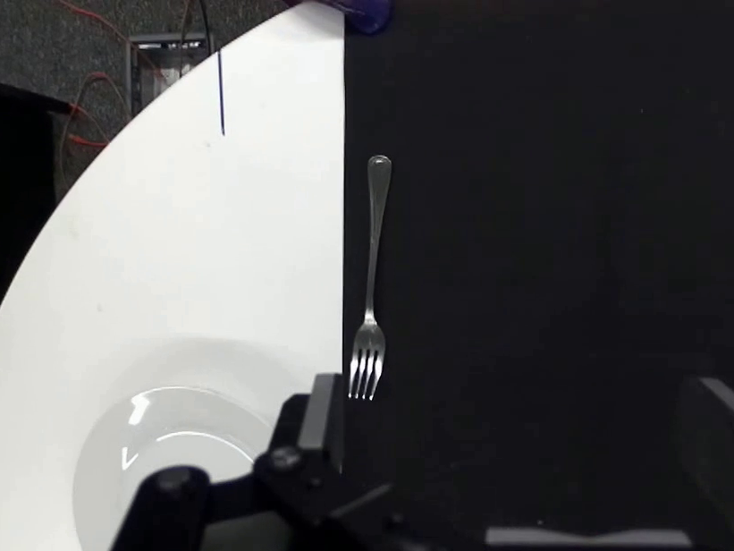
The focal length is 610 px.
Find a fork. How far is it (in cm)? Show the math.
Pixel: (366, 368)
Edges: (364, 397), (385, 156)
Span in pixels = √((385 − 364)² + (397 − 156)²) = 242 px
True span ≈ 18.7 cm
Distance = focal length × true span ÷ span in pixels = 610 × 18.7 ÷ 242 = 47.1 cm
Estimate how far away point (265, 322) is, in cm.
50.7
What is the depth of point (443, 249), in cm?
45.8
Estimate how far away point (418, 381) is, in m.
0.47
